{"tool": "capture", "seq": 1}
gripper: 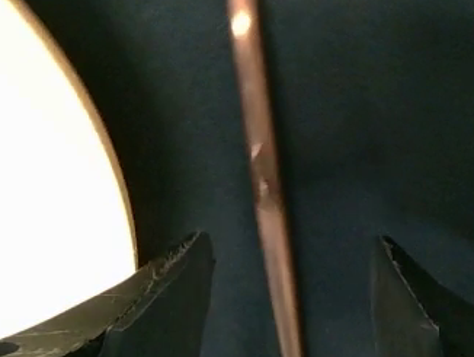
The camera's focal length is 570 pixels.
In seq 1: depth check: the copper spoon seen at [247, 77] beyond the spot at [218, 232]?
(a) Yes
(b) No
b
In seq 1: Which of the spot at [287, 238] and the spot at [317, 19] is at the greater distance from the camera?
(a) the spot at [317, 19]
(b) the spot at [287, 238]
b
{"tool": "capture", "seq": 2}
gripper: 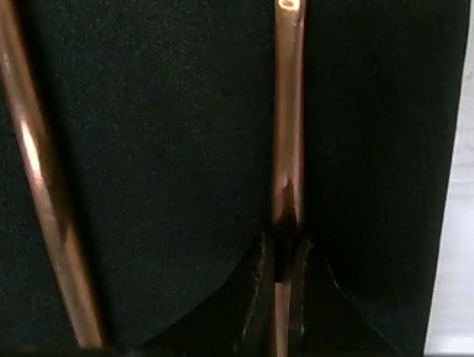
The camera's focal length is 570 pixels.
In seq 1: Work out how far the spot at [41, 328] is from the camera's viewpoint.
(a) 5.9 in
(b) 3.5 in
b
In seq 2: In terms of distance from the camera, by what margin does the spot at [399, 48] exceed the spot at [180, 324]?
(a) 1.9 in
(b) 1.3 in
b
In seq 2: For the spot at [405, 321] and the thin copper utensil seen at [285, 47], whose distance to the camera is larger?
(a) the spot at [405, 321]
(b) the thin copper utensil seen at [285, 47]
a
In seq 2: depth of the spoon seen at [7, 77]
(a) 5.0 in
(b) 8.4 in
a
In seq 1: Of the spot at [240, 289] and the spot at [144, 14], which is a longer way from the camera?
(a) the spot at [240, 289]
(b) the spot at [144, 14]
a
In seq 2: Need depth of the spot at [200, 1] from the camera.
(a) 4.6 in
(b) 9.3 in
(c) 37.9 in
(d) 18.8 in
a
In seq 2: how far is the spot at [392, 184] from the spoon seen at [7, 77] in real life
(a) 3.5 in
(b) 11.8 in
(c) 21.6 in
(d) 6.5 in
a
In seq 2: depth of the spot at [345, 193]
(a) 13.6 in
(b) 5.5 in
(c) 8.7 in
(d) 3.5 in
b
